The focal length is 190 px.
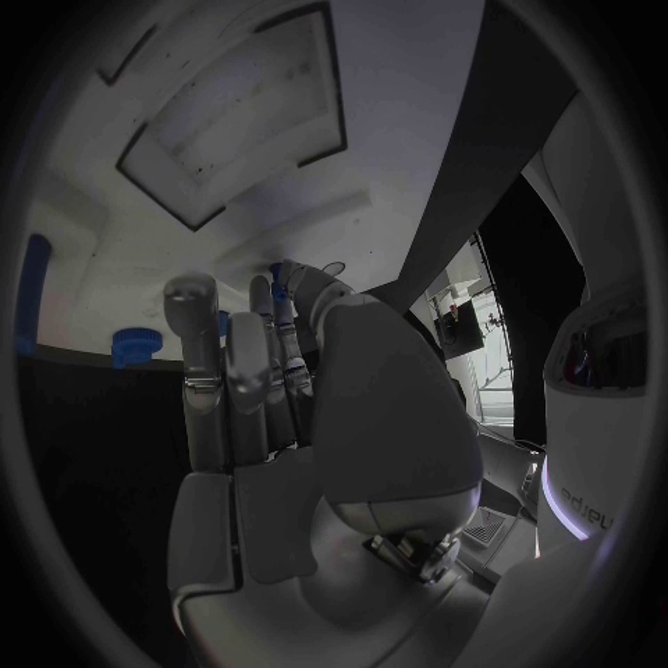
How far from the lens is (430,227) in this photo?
15.1cm

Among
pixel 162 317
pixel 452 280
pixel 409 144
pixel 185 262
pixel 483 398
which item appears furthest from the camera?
pixel 483 398

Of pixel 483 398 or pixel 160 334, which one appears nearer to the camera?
pixel 160 334

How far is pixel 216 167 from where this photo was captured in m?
0.045

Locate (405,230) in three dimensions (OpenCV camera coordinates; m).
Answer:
(0.066, -0.072, 0.145)

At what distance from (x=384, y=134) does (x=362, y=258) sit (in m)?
0.103

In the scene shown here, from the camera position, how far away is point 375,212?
11.4 centimetres

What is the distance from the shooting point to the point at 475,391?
3060 mm

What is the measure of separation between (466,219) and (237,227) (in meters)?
0.208

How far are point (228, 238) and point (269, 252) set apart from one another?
0.027 m

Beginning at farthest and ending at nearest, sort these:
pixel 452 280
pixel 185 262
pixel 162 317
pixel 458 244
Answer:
pixel 452 280 > pixel 458 244 > pixel 162 317 > pixel 185 262

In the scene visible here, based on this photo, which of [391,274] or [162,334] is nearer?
[162,334]

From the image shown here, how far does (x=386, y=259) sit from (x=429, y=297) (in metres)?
1.701

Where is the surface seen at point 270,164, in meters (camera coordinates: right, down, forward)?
(-0.020, -0.047, 0.053)

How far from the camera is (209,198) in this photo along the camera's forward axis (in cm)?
5.3

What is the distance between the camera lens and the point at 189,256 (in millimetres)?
94

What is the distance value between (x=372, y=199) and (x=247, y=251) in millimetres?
82

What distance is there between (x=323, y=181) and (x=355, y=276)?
11.8cm

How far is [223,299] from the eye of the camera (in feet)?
0.494

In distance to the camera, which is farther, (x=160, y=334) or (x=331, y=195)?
(x=160, y=334)

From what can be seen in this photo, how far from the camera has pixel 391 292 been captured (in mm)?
310

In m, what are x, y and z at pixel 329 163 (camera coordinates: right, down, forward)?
(0.000, -0.064, 0.074)

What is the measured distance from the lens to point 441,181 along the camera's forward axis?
0.324 ft
